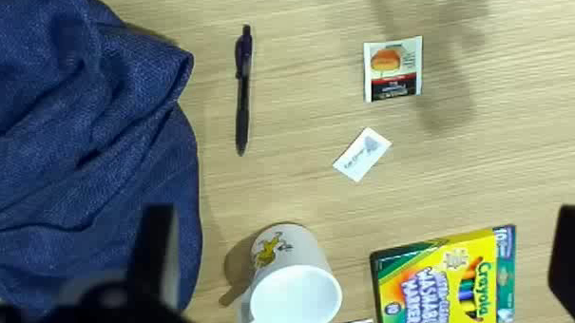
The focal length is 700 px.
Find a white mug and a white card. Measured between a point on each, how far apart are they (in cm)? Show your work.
White mug: pixel (296, 299), depth: about 74.4 cm
White card: pixel (362, 155), depth: about 75.2 cm
Difference in the image plane: about 17.0 cm
Depth difference = 75.2 - 74.4 = 0.8 cm
Total distance = sqrt(difference in the image plane^2 + depth difference^2) = sqrt(17.0^2 + 0.8^2) = 17.0 cm
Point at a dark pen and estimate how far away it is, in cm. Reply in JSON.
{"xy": [242, 89], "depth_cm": 68.8}
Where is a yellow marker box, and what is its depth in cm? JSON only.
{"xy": [444, 290], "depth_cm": 86.8}
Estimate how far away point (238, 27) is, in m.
0.658
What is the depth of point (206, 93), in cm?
69.0
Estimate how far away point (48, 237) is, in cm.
67.2
